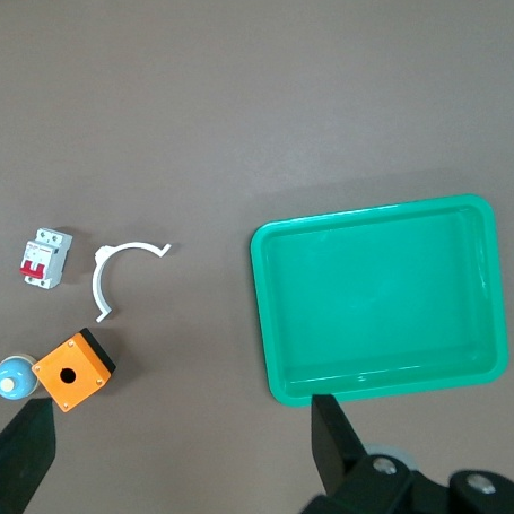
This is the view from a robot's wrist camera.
I'd like to know the width of the green tray. Tell me briefly.
The breadth of the green tray is about 33.1 centimetres.

Quick one: depth of the green tray? Tell me briefly.
The green tray has a depth from the camera of 62.5 centimetres.

